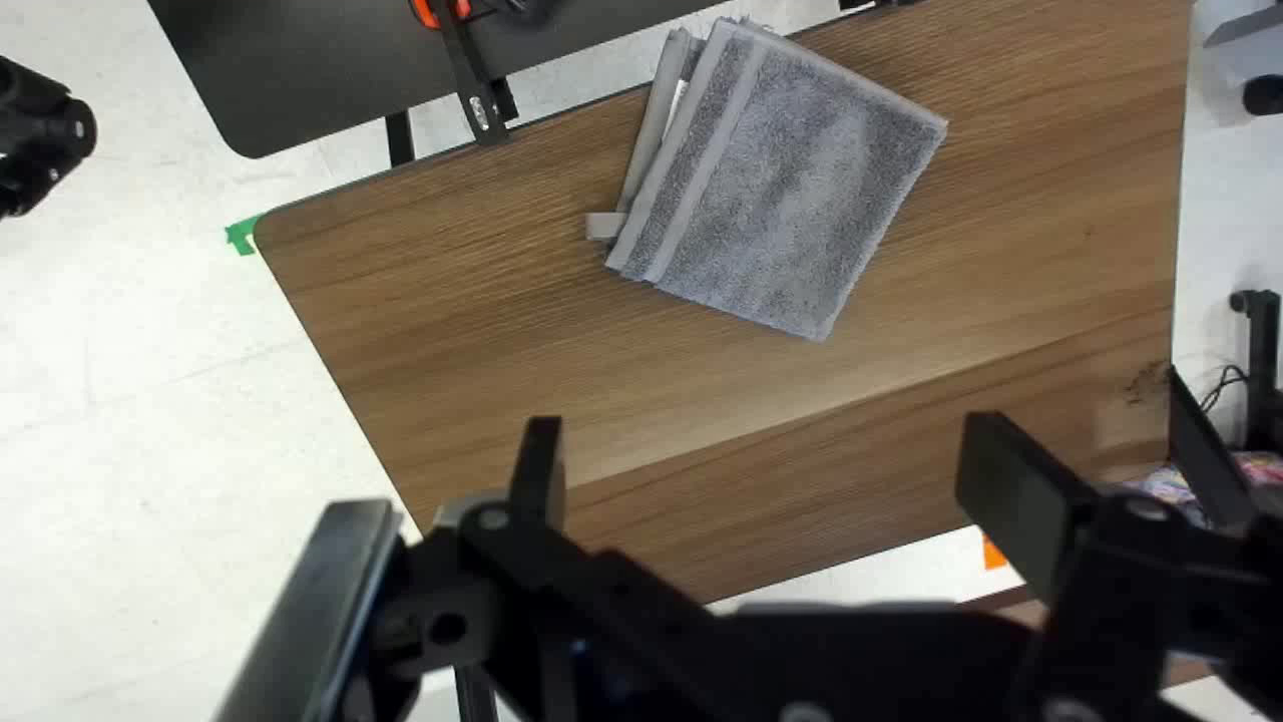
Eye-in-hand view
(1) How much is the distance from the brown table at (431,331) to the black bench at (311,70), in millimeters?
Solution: around 184 mm
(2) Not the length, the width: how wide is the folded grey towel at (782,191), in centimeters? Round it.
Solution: around 17 cm
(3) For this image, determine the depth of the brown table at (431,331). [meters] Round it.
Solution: around 0.53 m
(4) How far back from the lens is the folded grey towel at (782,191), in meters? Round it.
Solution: around 0.49 m
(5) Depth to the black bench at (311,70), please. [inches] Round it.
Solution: around 18 in
